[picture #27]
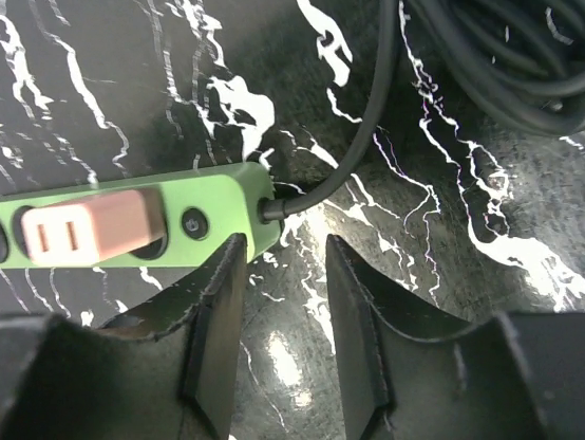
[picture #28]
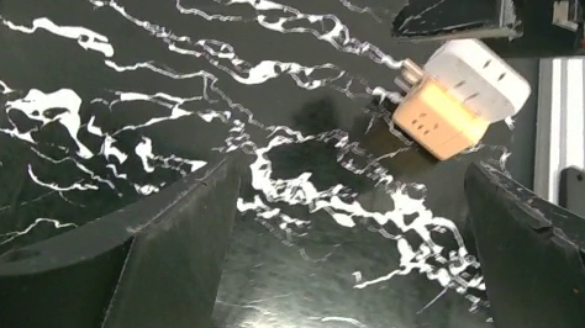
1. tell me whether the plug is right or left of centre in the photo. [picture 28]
right
